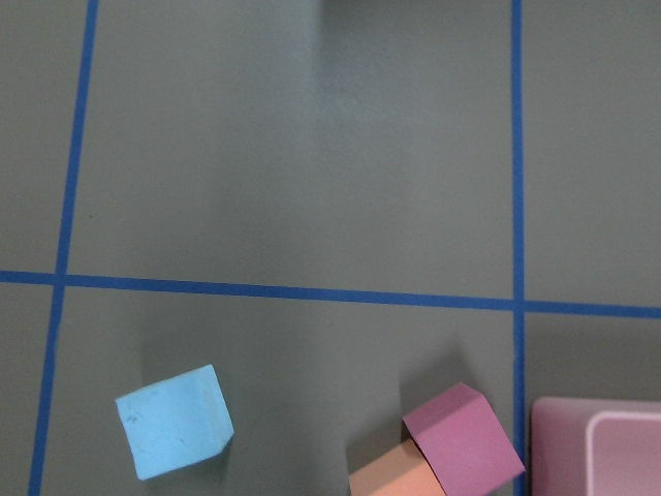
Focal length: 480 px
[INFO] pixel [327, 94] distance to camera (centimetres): 44.0
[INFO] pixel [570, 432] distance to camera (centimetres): 35.7
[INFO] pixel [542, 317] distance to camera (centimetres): 42.1
